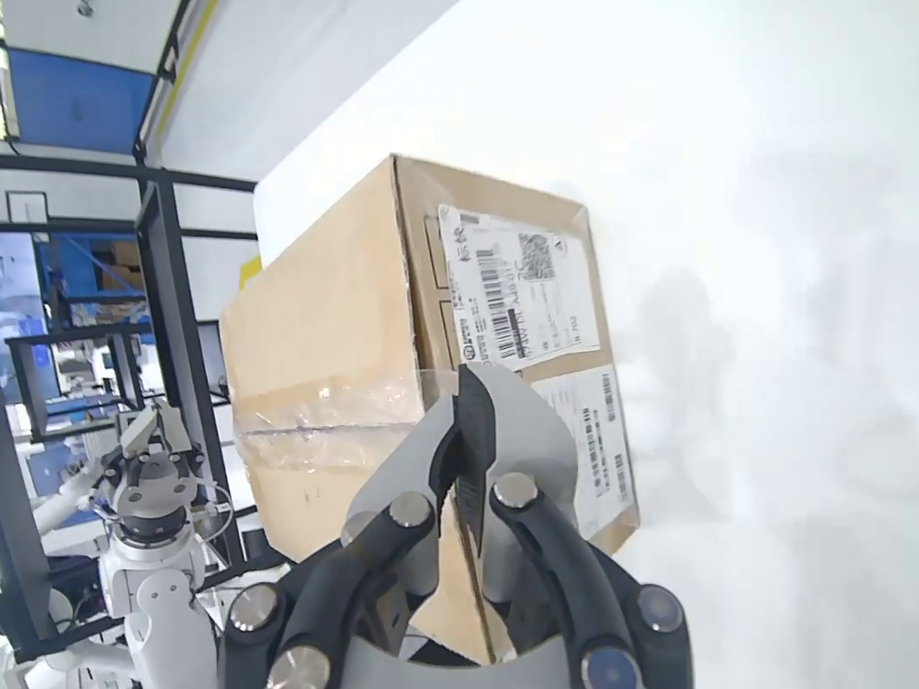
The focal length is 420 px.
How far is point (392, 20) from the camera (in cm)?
121.2
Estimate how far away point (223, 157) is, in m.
2.257
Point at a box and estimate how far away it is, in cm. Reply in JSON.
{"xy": [432, 267], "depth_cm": 18.8}
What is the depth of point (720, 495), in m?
0.268
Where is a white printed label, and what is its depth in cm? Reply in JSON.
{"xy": [586, 397], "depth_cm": 26.7}
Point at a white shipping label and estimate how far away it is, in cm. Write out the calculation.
Pixel: (520, 286)
Edge pixels: (510, 221), (532, 364)
Size in the image = sqrt((532 - 510)^2 + (364 - 221)^2) = 145 px
Actual size: about 7.9 cm
Depth = focal length * actual size / size in the image = 420 * 7.9 / 145 = 22.9 cm
